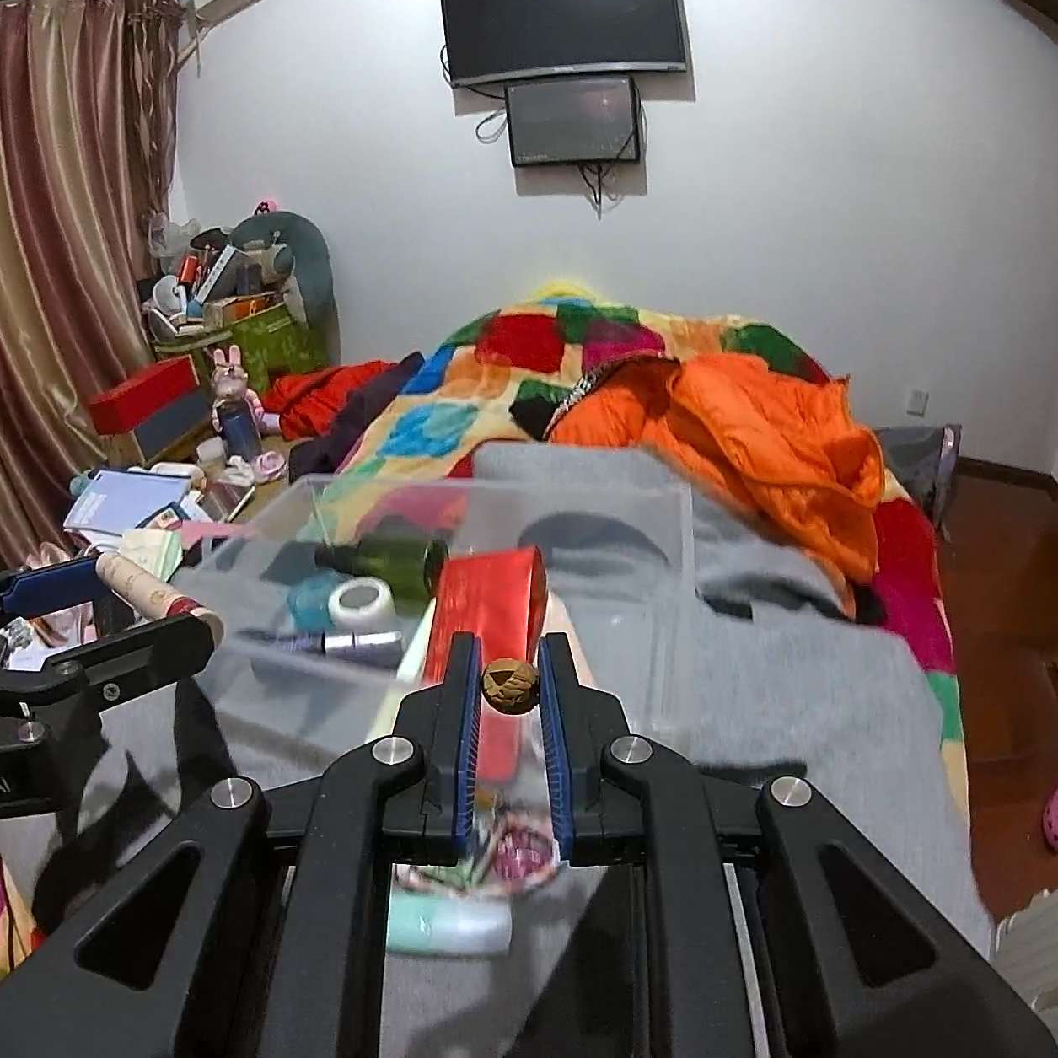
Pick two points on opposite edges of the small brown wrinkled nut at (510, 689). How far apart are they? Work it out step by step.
Real size ≈ 1.3 cm
Edge pixels: (510, 658), (510, 715)
Apparent size = 715 − 658 = 57 px
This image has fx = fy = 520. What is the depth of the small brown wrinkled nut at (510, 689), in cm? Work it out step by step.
Depth = focal length × real size ÷ apparent size = 520 × 1.3 ÷ 57 = 11.9 cm
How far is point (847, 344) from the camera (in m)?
1.41
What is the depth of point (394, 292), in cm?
178.0
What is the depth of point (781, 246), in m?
1.31
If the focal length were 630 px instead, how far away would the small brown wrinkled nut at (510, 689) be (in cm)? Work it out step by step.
Depth = focal length × real size ÷ apparent size = 630 × 1.3 ÷ 57 = 14.4 cm
